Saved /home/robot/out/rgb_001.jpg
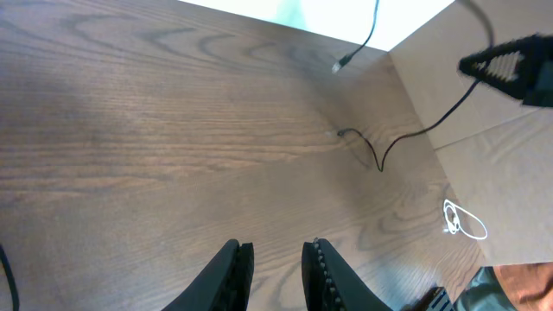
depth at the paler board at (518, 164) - 32.0 in
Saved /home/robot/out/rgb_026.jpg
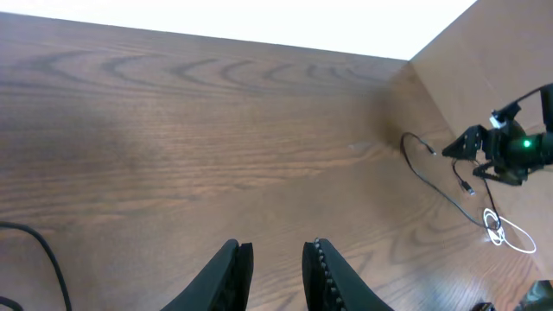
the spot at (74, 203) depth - 13.8 in
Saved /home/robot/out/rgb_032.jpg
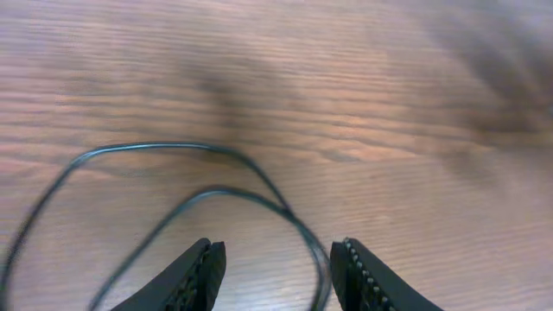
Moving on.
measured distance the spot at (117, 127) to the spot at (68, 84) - 2.1 in
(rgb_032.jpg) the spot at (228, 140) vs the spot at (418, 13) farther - the spot at (418, 13)
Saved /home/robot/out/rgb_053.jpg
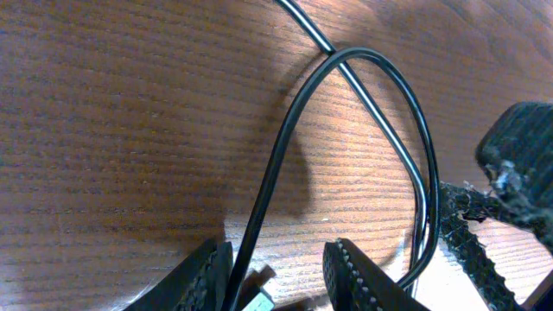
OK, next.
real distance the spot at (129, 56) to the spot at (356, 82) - 3.2 in
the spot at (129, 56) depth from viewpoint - 3.1 in
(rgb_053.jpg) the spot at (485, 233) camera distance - 6.8 in
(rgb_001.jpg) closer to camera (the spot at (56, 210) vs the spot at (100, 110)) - the spot at (56, 210)
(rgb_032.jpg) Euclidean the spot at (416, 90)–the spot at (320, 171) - 5.8 in
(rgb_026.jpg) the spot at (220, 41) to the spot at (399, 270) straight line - 23.9 in
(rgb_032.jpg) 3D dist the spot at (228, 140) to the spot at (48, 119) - 5.3 in
